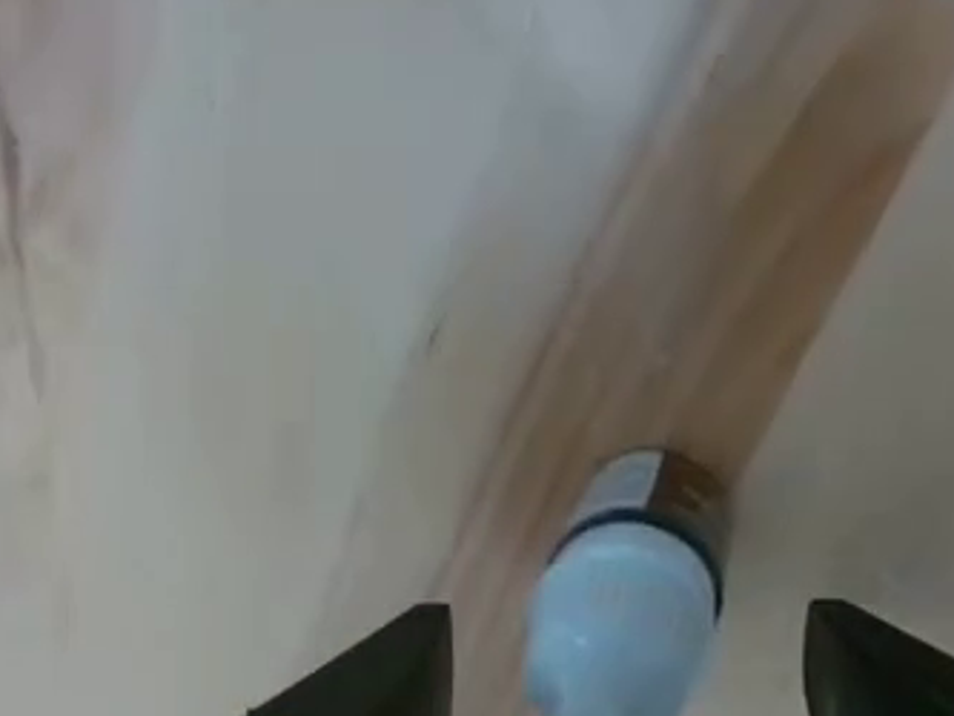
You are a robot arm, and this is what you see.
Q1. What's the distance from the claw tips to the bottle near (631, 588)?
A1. About 1.2 in

